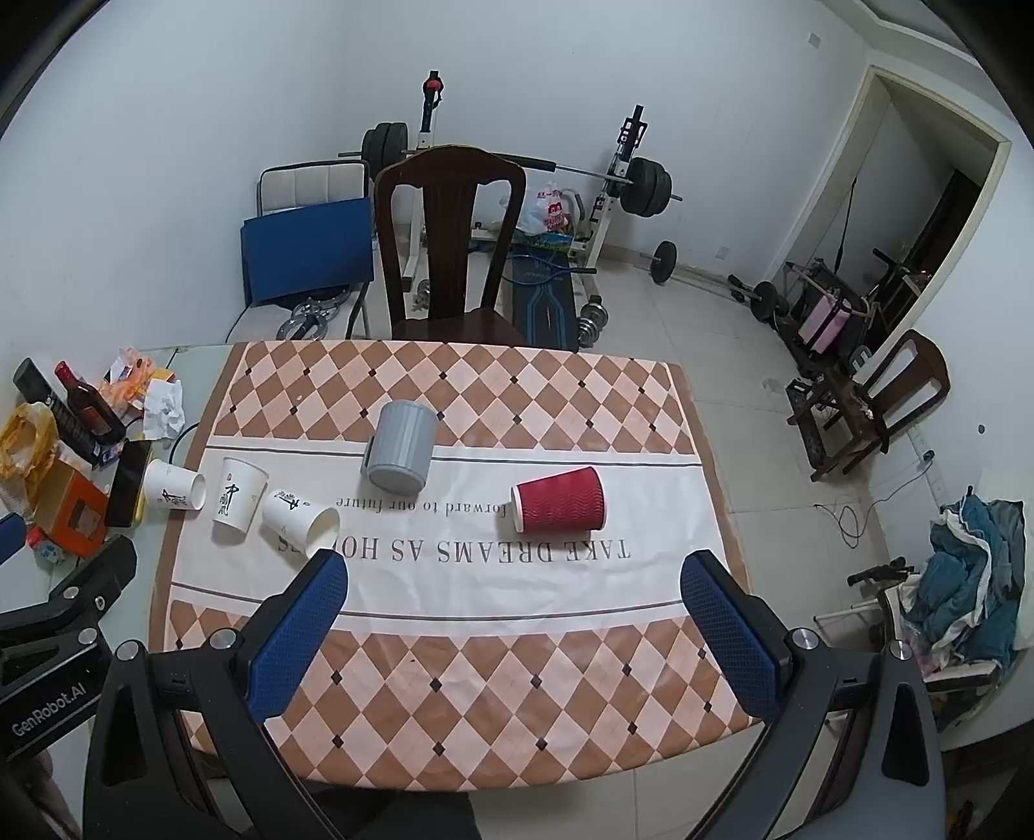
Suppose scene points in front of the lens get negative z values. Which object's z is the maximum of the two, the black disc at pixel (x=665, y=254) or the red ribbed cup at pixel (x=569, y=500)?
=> the red ribbed cup
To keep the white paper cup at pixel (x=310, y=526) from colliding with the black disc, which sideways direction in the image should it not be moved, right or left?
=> right
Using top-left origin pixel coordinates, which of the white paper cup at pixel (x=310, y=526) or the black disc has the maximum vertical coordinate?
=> the white paper cup
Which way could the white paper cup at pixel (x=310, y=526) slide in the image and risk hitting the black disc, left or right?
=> right
